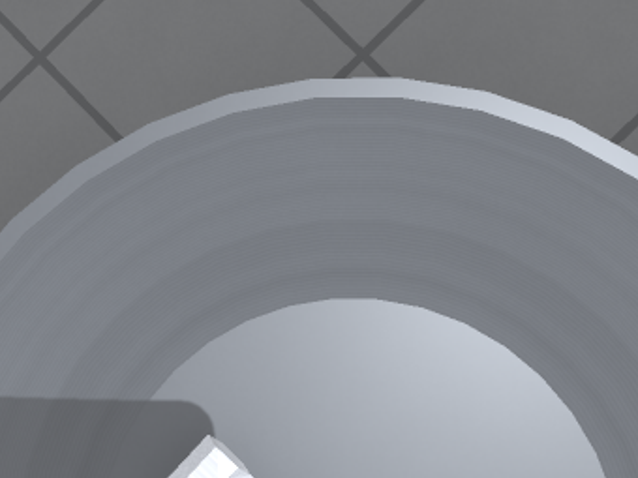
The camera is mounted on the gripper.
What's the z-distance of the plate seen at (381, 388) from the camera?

The plate seen at (381, 388) sits about 19.7cm away.

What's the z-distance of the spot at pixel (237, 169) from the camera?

The spot at pixel (237, 169) sits about 18.7cm away.

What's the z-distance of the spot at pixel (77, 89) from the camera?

The spot at pixel (77, 89) sits about 20.7cm away.

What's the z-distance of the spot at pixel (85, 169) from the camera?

The spot at pixel (85, 169) sits about 18.3cm away.

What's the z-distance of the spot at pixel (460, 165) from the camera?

The spot at pixel (460, 165) sits about 18.7cm away.

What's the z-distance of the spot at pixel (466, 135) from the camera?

The spot at pixel (466, 135) sits about 18.4cm away.

